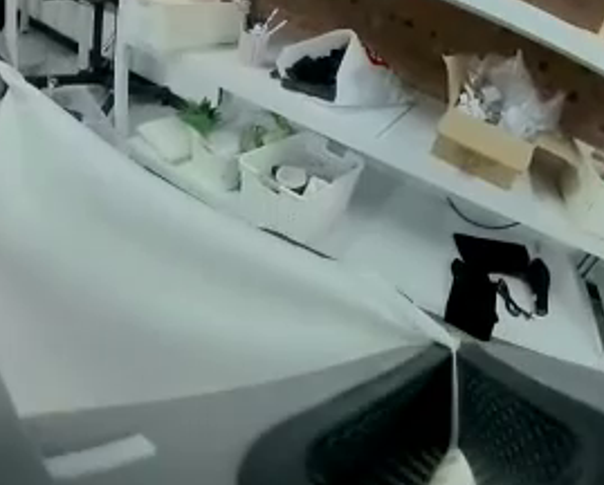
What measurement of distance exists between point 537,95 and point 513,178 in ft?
0.873

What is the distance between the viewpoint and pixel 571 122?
0.977 meters

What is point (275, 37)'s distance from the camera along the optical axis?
4.486ft

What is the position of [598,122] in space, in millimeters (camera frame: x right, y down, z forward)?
(1115, -455, 912)

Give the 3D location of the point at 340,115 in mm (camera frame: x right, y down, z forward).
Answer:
(84, -325, 860)

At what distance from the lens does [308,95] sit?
2.919 ft

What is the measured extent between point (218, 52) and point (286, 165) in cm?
42.1

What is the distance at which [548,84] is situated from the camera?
0.953 meters

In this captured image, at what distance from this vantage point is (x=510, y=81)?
682 mm

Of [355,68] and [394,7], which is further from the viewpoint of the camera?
[394,7]

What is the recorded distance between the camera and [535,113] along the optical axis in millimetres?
650

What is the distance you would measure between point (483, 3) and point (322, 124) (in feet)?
1.596

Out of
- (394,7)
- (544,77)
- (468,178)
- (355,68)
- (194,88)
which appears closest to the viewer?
(468,178)

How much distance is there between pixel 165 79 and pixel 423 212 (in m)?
1.650

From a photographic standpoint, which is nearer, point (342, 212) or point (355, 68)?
point (355, 68)

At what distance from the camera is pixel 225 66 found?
3.137 feet

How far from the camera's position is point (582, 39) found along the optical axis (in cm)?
42.0

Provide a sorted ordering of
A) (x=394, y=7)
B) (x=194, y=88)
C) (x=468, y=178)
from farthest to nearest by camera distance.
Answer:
(x=194, y=88)
(x=394, y=7)
(x=468, y=178)

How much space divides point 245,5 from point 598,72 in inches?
52.14

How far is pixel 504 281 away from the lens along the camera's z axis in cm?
103.9

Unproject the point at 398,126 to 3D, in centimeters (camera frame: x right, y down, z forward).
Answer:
(25.0, -31.9, 88.6)

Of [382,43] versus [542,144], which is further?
[382,43]

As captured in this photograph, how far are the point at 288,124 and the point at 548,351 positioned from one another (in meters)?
1.201
